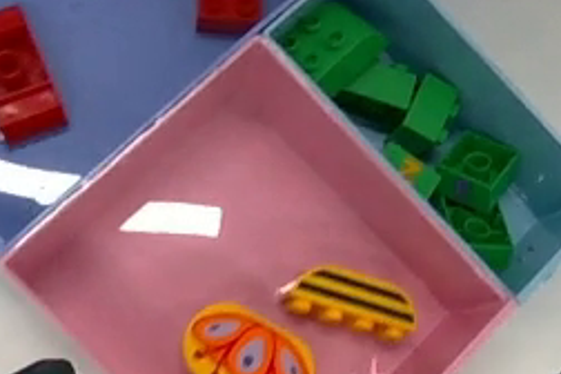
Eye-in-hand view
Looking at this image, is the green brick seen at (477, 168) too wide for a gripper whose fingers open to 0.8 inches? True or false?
True
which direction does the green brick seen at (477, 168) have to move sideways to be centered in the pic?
Left
